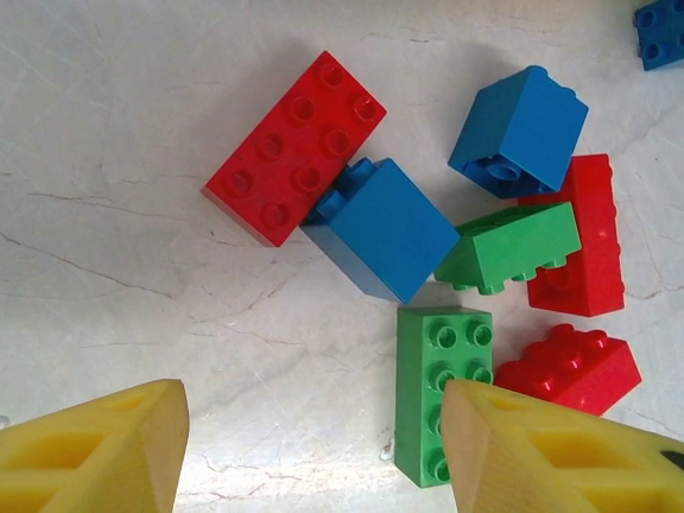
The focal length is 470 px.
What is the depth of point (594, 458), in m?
0.068
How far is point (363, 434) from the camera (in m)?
0.183
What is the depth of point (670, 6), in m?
0.218
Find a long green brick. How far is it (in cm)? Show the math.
Location: (501, 246)
Opposite edges: (435, 274), (575, 225)
Size in the image = √((575 - 435)² + (274 - 225)²) = 148 px
Physical size ≈ 5.6 cm
Depth = focal length × physical size / size in the image = 470 × 5.6 / 148 = 17.8 cm
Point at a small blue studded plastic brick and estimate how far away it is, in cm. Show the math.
Location: (517, 141)
Opposite edges: (496, 195), (547, 73)
Size in the image = √((547 - 496)² + (195 - 73)²) = 132 px
Physical size ≈ 5.2 cm
Depth = focal length × physical size / size in the image = 470 × 5.2 / 132 = 18.5 cm
